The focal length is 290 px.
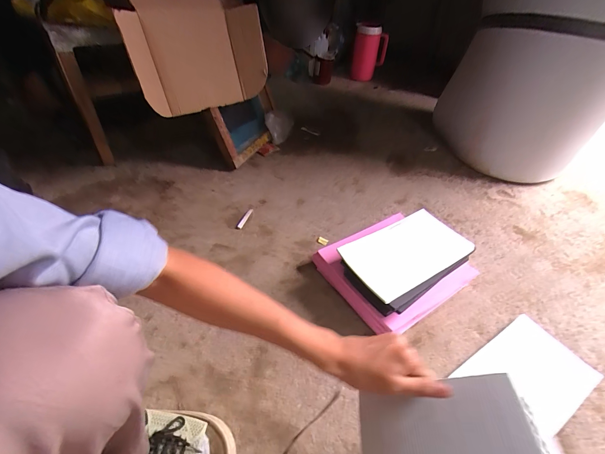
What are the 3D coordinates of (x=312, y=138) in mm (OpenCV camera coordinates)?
(43, -379, 1243)

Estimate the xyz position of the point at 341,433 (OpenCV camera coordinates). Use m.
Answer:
(0.064, 0.344, 0.471)

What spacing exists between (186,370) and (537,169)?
1618mm

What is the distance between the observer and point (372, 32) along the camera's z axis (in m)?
1.656

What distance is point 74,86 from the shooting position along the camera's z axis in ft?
2.698

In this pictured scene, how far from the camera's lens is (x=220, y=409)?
0.485 m

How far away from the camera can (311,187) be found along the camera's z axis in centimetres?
96.2

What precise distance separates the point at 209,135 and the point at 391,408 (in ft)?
2.982

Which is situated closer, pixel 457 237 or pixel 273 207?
pixel 457 237

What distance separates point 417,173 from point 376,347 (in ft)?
3.026

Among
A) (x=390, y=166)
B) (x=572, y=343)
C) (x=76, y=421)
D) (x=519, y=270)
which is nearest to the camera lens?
(x=76, y=421)

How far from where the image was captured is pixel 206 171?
98.7 cm

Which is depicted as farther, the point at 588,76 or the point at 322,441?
the point at 588,76

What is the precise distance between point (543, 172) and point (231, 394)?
157.1 centimetres

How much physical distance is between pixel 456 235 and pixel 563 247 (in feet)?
1.429

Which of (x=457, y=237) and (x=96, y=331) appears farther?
(x=457, y=237)

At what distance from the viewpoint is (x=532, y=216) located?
0.952 meters

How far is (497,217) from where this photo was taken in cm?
92.9

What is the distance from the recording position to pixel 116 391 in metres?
0.177

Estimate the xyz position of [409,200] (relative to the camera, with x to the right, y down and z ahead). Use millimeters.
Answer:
(347, -86, 949)

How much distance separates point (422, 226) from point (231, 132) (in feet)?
2.325

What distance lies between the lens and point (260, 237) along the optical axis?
77.8cm

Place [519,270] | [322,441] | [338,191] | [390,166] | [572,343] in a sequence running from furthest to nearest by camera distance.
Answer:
[390,166] > [338,191] > [519,270] > [572,343] > [322,441]
